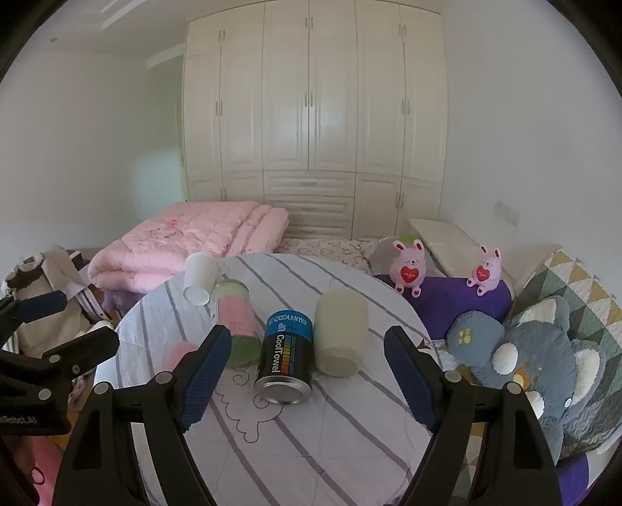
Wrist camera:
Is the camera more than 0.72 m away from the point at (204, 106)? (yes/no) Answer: yes
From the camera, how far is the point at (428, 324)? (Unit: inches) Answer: 27.3 in
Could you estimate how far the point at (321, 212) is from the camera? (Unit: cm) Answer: 204.7 cm
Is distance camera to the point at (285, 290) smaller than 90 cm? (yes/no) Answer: yes
